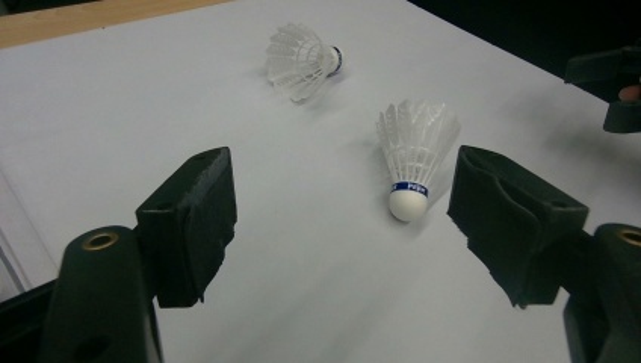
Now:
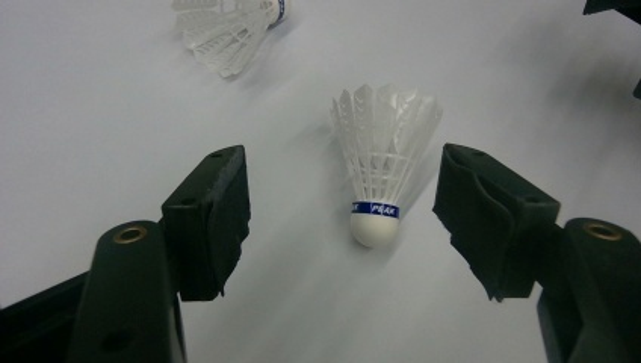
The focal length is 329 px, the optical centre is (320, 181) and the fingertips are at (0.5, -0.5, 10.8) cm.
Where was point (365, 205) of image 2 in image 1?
[403, 184]
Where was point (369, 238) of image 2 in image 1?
[404, 211]
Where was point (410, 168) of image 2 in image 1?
[436, 163]
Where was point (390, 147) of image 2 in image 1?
[423, 144]
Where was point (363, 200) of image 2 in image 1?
[401, 181]
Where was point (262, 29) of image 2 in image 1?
[323, 75]
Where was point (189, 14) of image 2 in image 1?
[275, 58]
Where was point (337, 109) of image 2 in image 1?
[383, 119]
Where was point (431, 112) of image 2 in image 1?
[452, 124]
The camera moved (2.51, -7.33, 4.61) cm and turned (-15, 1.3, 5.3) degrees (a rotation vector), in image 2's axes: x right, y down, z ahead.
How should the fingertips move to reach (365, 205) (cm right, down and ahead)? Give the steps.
In image 1: (403, 184)
Lens distortion: small
Corrected for the turn = (403, 184) rotated by (15, -1.3, -5.3) degrees = (394, 89)
Parallax in y = 89 - 205 = -116 px
Pixels from centre = 89 - 181 = -92 px
Depth = (focal length × move down - pixels from centre × move ahead) / parallax = (329 × (-7.33) - (-92) × 4.61) / (-116) = (-2411.57 - (-424.12)) / (-116) = -1987.45 / (-116) = 17.1 cm
Right of the camera = (x - centre x) × depth / focal length = (365 - 320) × 17.1 / 329 = 2.3 cm
Down from the camera = (y - centre y) × depth / focal length = (205 - 181) × 17.1 / 329 = 1.2 cm
Offset = (right, down, depth) - fingertips = (2.3, 1.2, 17.1) - (0.5, -0.5, 10.8) = (1.8, 1.7, 6.3) cm
Would the fingertips close on that exact spot? no
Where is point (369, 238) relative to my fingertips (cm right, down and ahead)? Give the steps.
In image 1: (404, 211)
Lens distortion: small
Corrected for the turn = (404, 211) rotated by (15, -1.3, -5.3) degrees = (396, 117)
Parallax in y = 117 - 238 = -121 px
Pixels from centre = 117 - 181 = -64 px
Depth = (focal length × move down - pixels from centre × move ahead) / parallax = (329 × (-7.33) - (-64) × 4.61) / (-121) = (-2411.57 - (-295.04)) / (-121) = -2116.53 / (-121) = 17.5 cm
Right of the camera = (x - centre x) × depth / focal length = (369 - 320) × 17.5 / 329 = 2.6 cm
Down from the camera = (y - centre y) × depth / focal length = (238 - 181) × 17.5 / 329 = 3.0 cm
Offset = (right, down, depth) - fingertips = (2.6, 3.0, 17.5) - (0.5, -0.5, 10.8) = (2.1, 3.5, 6.7) cm
Would the fingertips close on that exact spot? no
